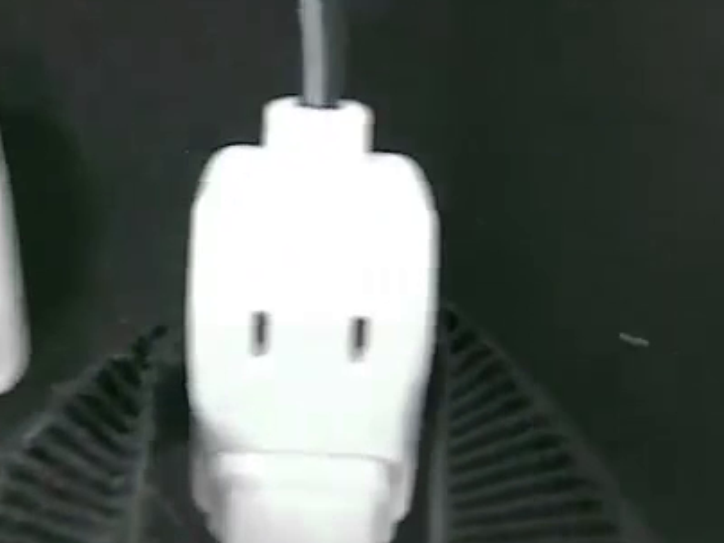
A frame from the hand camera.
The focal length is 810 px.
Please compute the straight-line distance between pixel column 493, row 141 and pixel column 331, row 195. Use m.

I get 0.060 m.

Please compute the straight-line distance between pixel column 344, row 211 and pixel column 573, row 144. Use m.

I get 0.072 m.

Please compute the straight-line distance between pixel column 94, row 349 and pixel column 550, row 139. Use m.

I get 0.097 m.

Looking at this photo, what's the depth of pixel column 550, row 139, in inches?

I'd say 6.3 in.

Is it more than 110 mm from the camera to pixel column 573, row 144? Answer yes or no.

Yes.

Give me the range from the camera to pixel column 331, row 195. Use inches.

Approximately 4.2 in.

